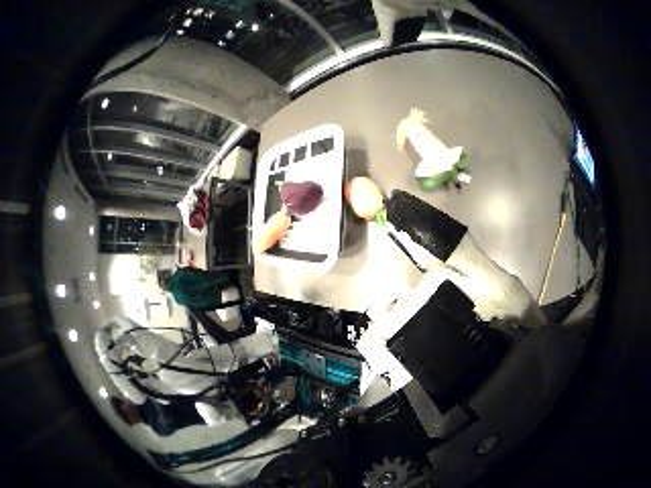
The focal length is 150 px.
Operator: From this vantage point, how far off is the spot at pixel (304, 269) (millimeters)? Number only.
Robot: 361
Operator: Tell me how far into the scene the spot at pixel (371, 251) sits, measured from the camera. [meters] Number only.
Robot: 0.395
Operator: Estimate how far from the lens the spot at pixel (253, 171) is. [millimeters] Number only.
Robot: 1994
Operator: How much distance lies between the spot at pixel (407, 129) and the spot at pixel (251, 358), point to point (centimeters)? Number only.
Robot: 85.5
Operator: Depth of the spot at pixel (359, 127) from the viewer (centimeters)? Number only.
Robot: 41.5
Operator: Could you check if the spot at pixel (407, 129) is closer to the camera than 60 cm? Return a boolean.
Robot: true
